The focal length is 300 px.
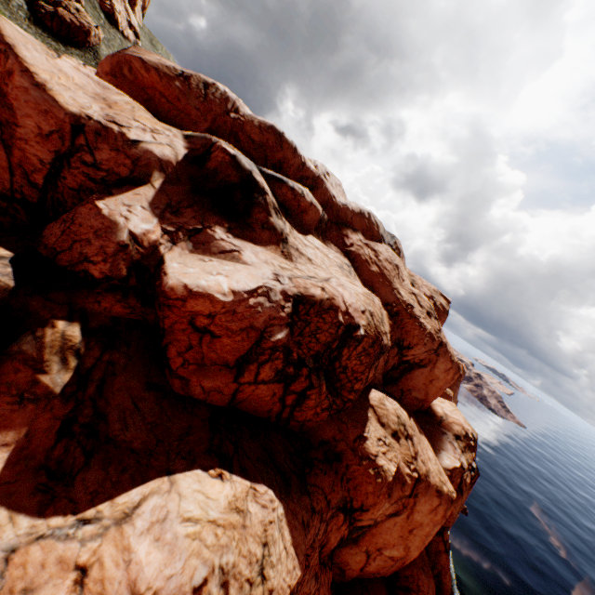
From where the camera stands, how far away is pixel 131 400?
13.5m

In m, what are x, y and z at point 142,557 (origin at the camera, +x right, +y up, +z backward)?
(-4.79, -8.05, -9.21)

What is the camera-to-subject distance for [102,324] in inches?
571

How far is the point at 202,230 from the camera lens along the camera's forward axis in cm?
1877

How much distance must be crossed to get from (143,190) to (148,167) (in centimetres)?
169

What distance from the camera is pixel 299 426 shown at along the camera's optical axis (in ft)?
62.5

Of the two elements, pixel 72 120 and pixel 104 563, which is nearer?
pixel 104 563

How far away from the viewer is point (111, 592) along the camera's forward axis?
8.35 metres

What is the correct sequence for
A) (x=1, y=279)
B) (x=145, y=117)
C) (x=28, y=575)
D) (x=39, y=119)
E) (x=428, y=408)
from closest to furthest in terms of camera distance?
(x=28, y=575)
(x=1, y=279)
(x=39, y=119)
(x=145, y=117)
(x=428, y=408)

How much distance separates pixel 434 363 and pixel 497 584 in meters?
32.8

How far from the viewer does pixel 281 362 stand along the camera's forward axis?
16.4m

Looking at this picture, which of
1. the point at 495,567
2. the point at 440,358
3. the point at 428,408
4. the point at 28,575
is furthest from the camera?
the point at 495,567

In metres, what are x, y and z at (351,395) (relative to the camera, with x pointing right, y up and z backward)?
(3.72, -6.71, -20.34)

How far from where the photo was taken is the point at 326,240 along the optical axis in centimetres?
2914

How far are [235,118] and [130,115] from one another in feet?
31.4

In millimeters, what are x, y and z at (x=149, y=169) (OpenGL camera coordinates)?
(-8964, 7728, -17984)

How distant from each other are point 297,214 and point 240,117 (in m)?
10.1

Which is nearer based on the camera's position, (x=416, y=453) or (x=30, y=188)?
(x=30, y=188)

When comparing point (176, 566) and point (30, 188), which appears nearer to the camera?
point (176, 566)

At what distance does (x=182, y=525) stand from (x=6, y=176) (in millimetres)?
20065

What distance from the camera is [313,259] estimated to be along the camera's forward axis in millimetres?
23016

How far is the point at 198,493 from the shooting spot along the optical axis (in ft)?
38.1

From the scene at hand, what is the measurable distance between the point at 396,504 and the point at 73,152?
3074 cm
